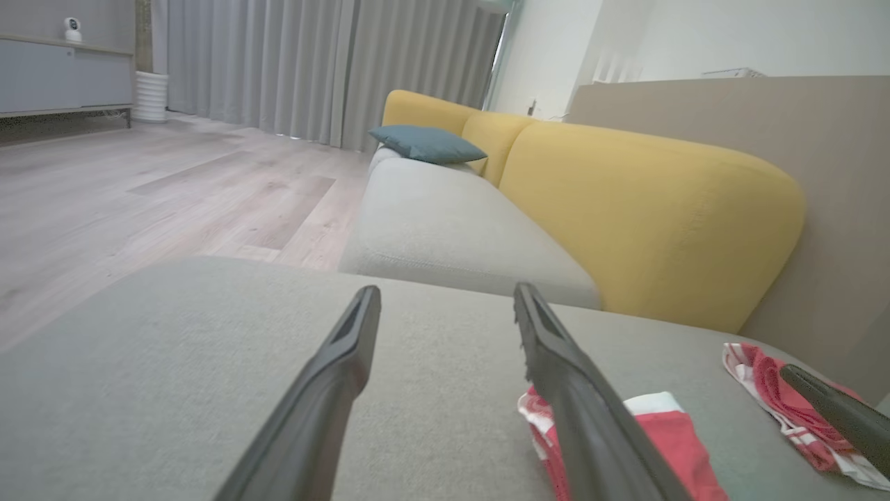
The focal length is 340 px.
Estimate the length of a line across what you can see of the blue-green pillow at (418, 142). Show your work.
True span ≈ 65.4 cm
Opposite edges: (369, 132), (486, 156)
Apparent span = √((486 - 369)² + (156 - 132)²) = 119 px
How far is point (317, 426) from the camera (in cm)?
6.3
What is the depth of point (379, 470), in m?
0.23
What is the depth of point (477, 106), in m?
3.57
